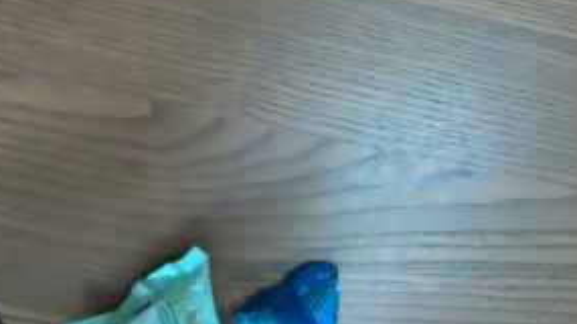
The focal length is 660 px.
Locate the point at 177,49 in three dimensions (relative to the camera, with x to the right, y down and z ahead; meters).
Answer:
(-0.062, -0.064, 0.376)

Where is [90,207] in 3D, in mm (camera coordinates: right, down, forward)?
(-107, 24, 372)

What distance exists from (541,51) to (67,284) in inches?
11.89

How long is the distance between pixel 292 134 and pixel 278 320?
102mm

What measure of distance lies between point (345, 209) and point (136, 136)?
0.123m

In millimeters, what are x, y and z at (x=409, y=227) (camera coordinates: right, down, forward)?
(70, 37, 378)

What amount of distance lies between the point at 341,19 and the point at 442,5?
6.2 centimetres

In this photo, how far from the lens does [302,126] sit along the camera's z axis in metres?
0.377

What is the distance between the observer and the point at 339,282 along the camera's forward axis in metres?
0.376

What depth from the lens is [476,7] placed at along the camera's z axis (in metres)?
0.383

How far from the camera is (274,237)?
37.5 cm

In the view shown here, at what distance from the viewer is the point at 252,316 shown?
34.5cm

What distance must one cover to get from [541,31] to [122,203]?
0.869ft

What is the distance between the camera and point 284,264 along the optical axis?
1.230 feet

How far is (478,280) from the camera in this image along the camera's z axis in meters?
0.379

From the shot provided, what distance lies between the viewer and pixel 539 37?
1.261 feet

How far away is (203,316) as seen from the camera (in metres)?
0.343

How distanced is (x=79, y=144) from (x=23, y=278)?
77 mm
